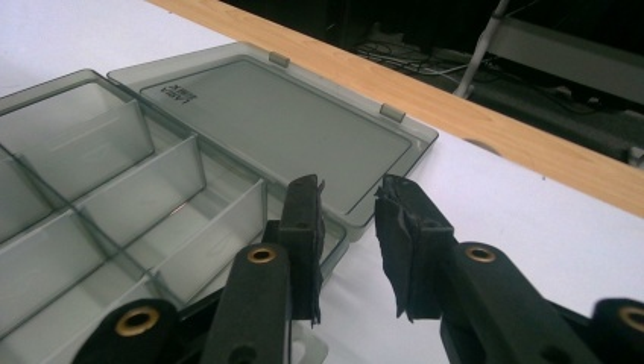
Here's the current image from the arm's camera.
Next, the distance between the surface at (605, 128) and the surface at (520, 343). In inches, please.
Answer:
77.1 in
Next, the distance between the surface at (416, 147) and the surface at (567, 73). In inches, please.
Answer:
56.9 in
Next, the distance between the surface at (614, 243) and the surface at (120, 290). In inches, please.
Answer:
11.5 in
